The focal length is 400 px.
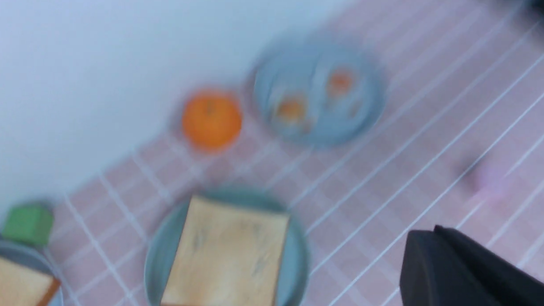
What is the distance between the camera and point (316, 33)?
2.207 feet

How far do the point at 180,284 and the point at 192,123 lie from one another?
0.657ft

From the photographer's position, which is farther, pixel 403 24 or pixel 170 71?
pixel 403 24

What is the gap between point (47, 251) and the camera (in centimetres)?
49.2

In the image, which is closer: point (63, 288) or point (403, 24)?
point (63, 288)

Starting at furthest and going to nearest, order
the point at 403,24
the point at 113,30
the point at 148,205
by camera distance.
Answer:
the point at 403,24 > the point at 148,205 > the point at 113,30

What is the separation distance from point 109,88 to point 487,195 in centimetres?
50.2

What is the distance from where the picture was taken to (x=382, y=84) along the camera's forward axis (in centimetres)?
62.8

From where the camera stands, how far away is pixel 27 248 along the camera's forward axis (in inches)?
18.57

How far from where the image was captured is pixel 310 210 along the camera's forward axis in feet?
1.727

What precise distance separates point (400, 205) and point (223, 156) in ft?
0.823

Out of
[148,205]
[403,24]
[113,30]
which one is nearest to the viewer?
[113,30]

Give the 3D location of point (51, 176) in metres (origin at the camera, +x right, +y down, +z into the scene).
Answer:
(-0.266, 0.028, 0.489)

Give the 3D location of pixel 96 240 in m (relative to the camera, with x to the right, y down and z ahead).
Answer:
(-0.218, 0.109, 0.501)

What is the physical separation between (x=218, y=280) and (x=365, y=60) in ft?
1.384

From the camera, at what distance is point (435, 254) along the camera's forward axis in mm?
99

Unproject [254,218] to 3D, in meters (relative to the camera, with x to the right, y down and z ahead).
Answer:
(-0.021, 0.076, 0.463)

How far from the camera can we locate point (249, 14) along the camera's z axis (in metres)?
0.535

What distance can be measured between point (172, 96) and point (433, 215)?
38.1cm

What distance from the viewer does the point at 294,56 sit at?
0.640 meters

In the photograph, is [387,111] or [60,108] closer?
[60,108]

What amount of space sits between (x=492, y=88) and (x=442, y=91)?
8.1 centimetres

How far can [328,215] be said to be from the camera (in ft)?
1.713
